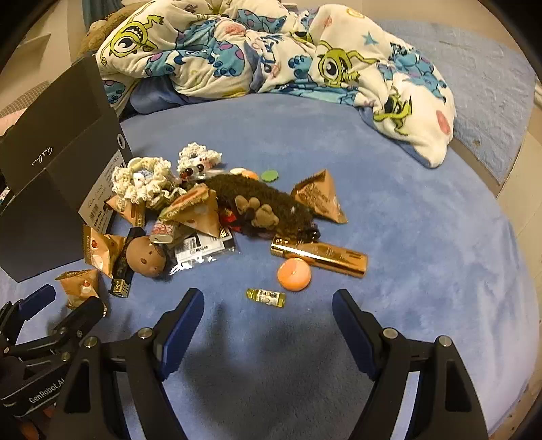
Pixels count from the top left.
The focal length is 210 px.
the orange disc real width (cm): 2.5
closer: the cartoon-print quilt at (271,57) or the orange disc: orange disc
straight-line distance the tiny yellow bottle at (265,297) to the gold bar at (318,254) (cm): 5.3
the gold bar physical width (cm): 2.0
estimated depth of the tiny yellow bottle (cm): 14.3
